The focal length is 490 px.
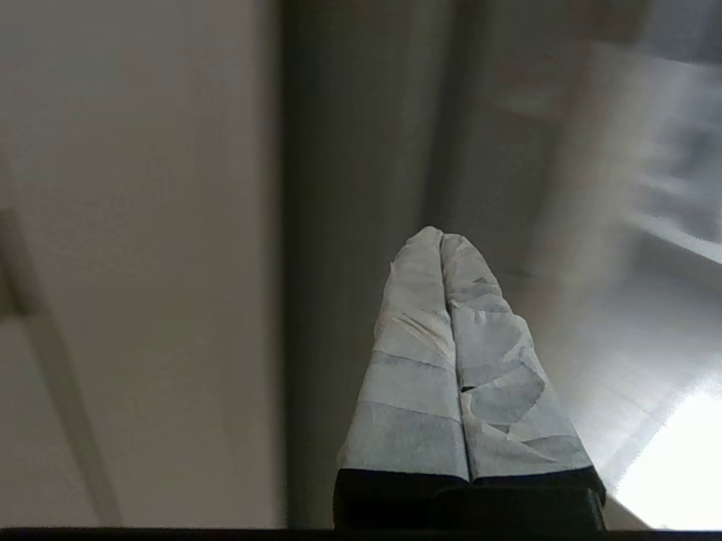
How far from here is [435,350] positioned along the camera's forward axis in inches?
3.67

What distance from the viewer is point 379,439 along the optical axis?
77mm

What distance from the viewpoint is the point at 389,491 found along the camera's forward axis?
7.0cm

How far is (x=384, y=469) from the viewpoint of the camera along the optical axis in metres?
0.073

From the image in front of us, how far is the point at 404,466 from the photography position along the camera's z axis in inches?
2.86
